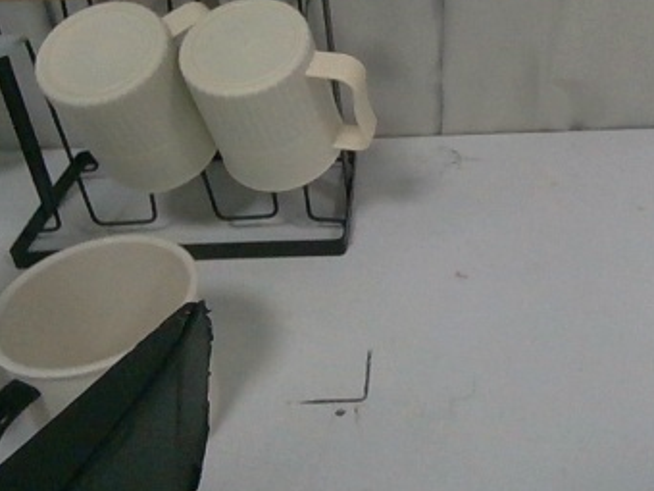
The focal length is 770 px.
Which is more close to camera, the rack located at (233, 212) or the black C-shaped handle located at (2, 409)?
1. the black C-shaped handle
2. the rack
1. the black C-shaped handle
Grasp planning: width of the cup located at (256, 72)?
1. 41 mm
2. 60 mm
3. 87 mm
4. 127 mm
3. 87 mm
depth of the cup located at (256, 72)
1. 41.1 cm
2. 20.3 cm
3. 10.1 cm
1. 41.1 cm
